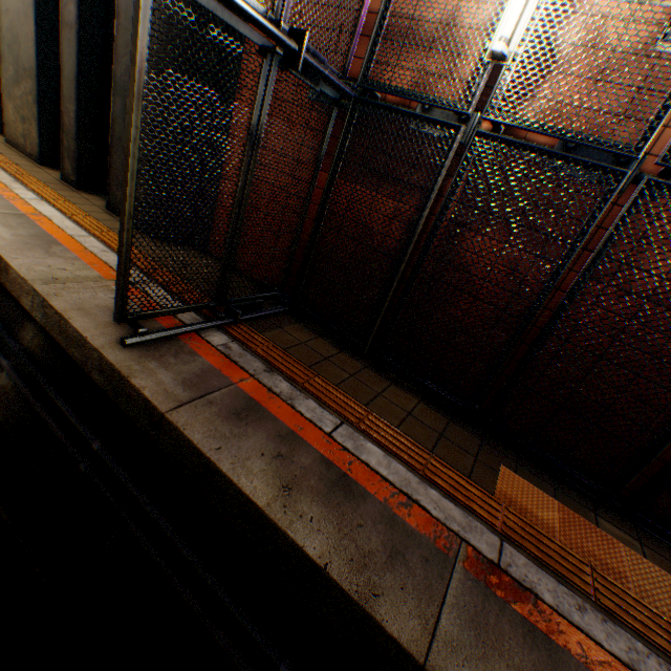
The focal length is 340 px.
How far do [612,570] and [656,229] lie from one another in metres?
2.56

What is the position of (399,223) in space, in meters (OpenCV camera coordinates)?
(0.64, -1.11, 3.35)

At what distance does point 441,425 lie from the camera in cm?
330

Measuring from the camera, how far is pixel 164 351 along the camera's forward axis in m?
2.86

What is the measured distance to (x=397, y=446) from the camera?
2.77 meters

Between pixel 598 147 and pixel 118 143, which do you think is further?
pixel 118 143

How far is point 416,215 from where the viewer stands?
128 inches

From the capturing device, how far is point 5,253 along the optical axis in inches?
132

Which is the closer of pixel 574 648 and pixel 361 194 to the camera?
pixel 574 648

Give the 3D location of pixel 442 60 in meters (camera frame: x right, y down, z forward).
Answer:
(0.92, -2.36, 2.87)

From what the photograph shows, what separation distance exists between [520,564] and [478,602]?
500 mm

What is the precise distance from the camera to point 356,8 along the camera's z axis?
3172mm

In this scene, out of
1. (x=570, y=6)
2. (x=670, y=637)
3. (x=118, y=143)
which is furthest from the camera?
(x=118, y=143)

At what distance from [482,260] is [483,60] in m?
1.56

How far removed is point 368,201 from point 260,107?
1.29 metres

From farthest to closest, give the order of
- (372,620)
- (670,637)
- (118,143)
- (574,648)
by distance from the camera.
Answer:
(118,143) → (670,637) → (574,648) → (372,620)

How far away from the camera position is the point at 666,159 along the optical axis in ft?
7.55

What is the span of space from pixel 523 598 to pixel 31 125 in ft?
32.0

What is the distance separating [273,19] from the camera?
99.8 inches

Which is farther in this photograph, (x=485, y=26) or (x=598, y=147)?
(x=485, y=26)

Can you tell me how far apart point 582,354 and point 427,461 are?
5.61 ft

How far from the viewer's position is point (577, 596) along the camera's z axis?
2.12m

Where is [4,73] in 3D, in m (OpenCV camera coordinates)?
(-6.36, -5.03, 6.45)
